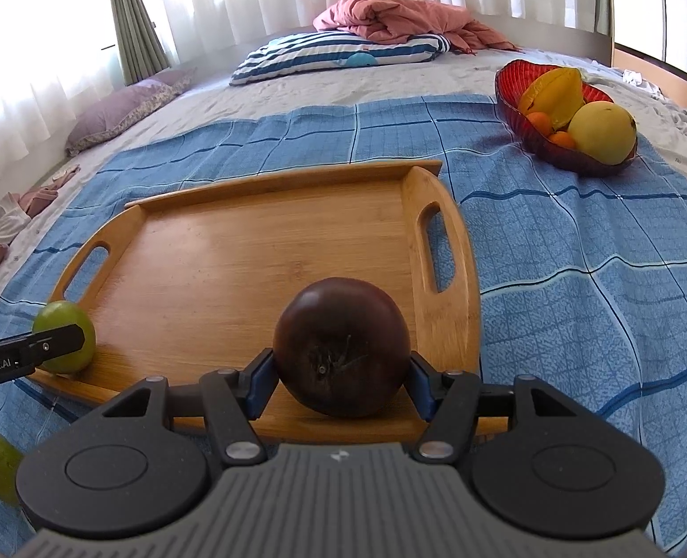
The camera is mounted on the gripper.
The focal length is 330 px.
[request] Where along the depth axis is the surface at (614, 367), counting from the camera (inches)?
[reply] about 5.5in
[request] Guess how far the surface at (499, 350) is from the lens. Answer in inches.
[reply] about 6.9in
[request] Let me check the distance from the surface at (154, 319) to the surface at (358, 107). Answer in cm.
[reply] about 44.1cm
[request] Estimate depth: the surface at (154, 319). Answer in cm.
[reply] about 23.2cm
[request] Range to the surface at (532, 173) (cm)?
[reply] about 29.6cm
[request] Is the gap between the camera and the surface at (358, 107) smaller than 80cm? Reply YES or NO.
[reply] YES
